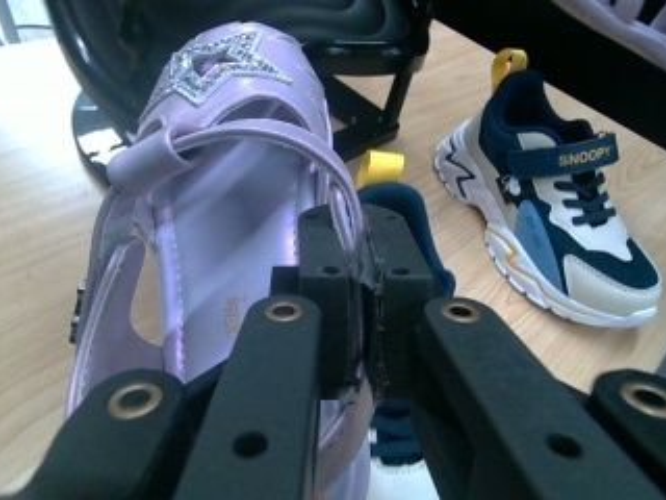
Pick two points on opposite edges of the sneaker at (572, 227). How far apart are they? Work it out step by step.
Actual span ~ 19.7 cm
Endpoints: (489, 99), (635, 324)
Apparent span = sqrt((635 - 489)**2 + (324 - 99)**2) = 268 px
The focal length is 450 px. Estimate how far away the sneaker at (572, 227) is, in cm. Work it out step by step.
Depth = focal length * actual span / apparent span = 450 * 19.7 / 268 = 33.1 cm
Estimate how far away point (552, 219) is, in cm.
32.3
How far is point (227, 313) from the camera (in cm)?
11.7
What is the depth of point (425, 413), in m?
0.079
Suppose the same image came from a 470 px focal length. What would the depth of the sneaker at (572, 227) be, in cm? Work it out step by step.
Depth = focal length * actual span / apparent span = 470 * 19.7 / 268 = 34.5 cm
